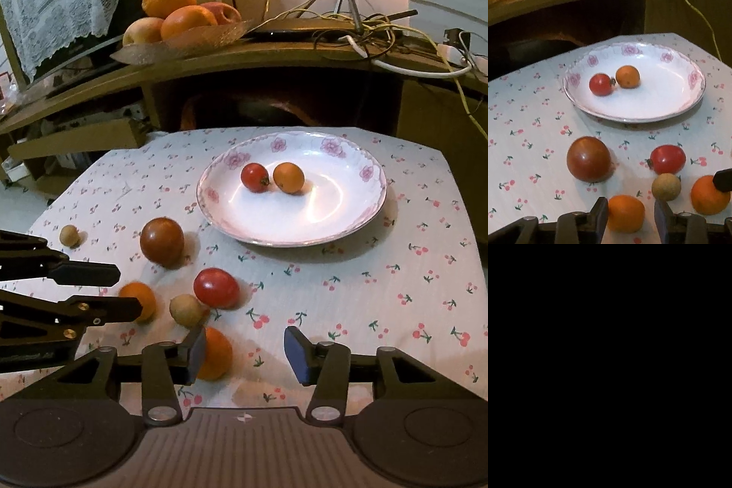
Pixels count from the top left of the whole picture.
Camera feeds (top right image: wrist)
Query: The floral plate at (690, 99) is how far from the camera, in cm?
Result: 25.6 cm
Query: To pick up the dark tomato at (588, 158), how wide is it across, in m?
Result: 0.040 m
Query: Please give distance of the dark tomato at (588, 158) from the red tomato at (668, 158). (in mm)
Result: 71 mm
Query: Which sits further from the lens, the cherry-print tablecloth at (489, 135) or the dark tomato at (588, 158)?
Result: the cherry-print tablecloth
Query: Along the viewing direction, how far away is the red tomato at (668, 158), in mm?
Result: 200 mm
